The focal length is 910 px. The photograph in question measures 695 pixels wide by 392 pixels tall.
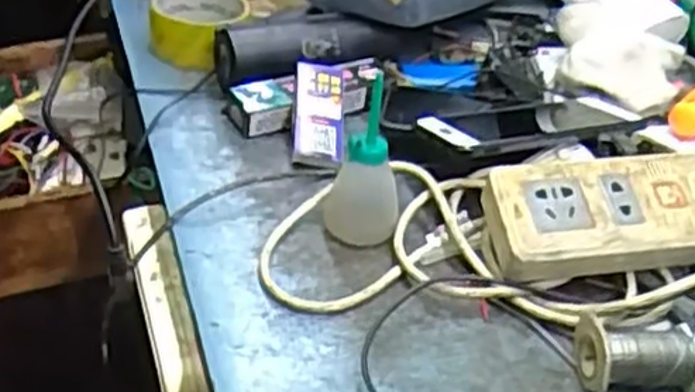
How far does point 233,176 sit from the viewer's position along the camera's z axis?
25.95 inches

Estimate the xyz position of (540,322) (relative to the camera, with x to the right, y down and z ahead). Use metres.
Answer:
(0.118, 0.077, 0.559)

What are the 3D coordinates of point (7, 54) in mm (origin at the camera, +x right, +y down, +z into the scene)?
(-391, -163, 1045)

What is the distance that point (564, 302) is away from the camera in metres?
0.557

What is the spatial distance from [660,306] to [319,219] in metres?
0.224

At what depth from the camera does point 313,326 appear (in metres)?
0.539

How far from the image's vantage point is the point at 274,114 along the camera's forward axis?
70.4 cm

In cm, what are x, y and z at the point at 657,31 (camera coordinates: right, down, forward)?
(26.8, -14.2, 78.0)

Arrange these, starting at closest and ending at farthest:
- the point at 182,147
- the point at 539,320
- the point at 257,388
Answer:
the point at 257,388 < the point at 539,320 < the point at 182,147

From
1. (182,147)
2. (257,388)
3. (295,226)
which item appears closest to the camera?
(257,388)

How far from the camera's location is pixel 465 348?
0.537m

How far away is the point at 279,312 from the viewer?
0.547 metres

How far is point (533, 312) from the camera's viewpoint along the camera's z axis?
55.5cm

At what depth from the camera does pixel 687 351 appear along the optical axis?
0.509 meters

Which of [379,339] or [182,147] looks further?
[182,147]

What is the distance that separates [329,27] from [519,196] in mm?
282

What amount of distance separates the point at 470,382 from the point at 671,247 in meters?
0.157

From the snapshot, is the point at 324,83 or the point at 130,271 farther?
the point at 324,83

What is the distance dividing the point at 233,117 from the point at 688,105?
34.8 centimetres

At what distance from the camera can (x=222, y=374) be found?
50.0 cm

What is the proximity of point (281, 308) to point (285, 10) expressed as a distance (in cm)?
35.2

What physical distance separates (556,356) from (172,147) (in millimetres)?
321

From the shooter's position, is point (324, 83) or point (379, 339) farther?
point (324, 83)
